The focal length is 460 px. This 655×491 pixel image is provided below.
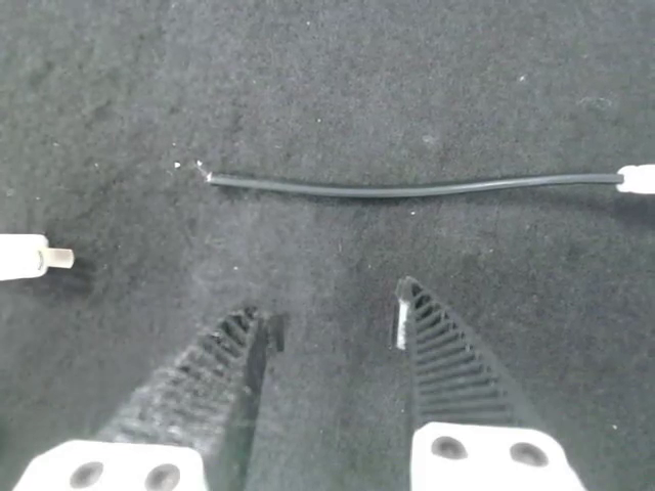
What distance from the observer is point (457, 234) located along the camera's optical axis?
15.7cm

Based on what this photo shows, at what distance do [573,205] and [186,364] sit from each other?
0.131 metres

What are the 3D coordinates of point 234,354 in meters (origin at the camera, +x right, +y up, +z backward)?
(-0.019, -0.025, -0.102)

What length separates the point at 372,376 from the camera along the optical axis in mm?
158

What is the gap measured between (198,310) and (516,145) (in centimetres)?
12.2

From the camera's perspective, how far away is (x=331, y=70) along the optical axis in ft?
0.531

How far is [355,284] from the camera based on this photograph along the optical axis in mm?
159

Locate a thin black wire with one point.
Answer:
[409,189]

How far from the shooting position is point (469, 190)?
156 mm

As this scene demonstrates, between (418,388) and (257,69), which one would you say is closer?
(418,388)

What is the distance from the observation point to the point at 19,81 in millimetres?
167

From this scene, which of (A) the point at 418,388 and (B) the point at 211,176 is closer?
(A) the point at 418,388

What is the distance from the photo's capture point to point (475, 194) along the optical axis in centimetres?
15.7

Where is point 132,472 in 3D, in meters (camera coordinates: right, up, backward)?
(-0.029, -0.036, -0.071)

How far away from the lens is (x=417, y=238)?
6.22 inches

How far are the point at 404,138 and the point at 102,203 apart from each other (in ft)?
0.355

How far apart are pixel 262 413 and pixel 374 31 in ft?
0.451
